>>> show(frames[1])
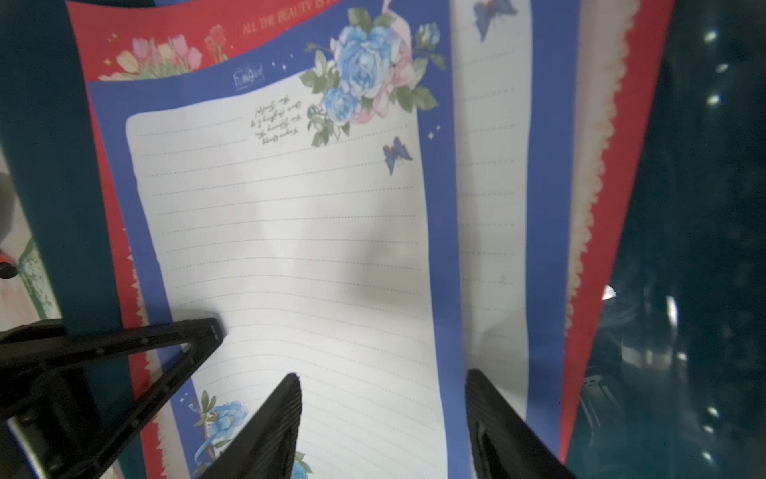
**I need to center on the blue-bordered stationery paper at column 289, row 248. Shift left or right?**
Left.

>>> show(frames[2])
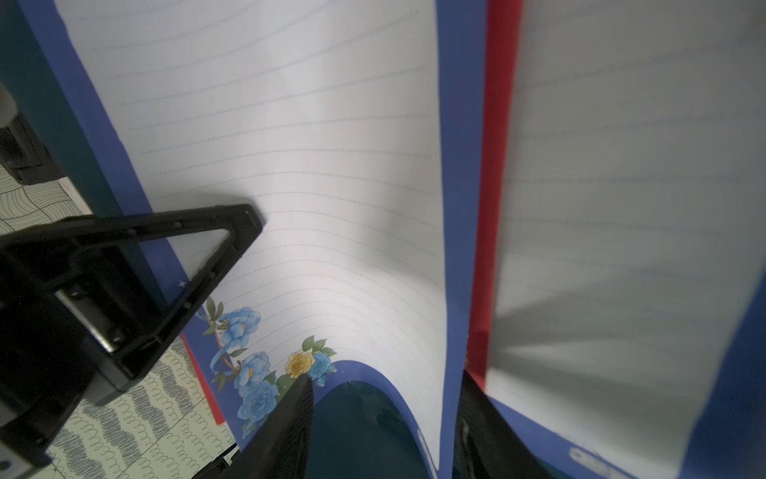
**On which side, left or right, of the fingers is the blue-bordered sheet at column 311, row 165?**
Left.

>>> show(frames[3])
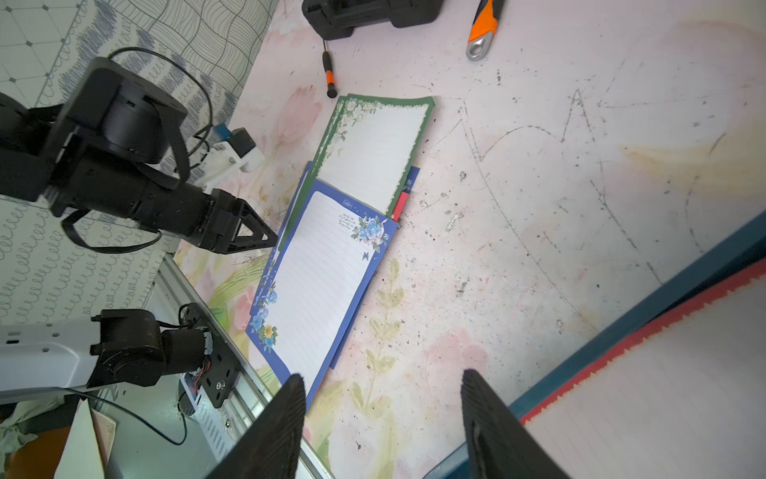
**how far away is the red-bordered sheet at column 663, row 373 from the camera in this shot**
0.176 m.

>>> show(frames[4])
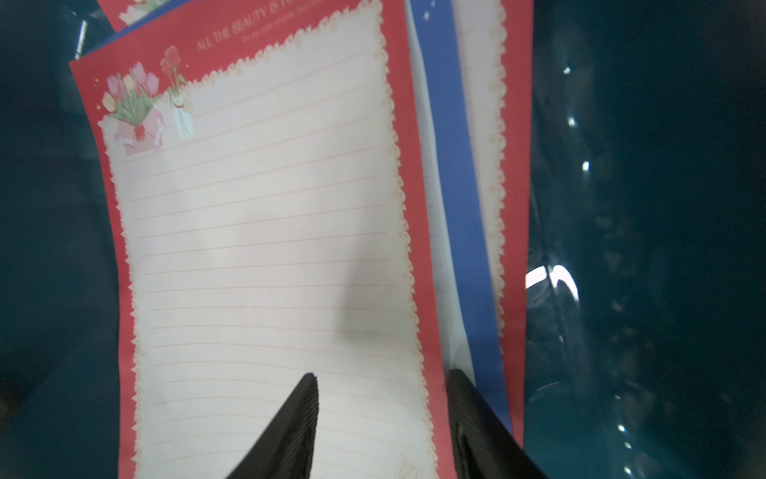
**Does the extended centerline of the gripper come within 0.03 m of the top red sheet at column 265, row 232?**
No.

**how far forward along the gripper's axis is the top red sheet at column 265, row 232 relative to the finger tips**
0.038 m.

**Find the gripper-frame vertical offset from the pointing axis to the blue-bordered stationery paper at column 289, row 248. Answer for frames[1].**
0.027 m up.

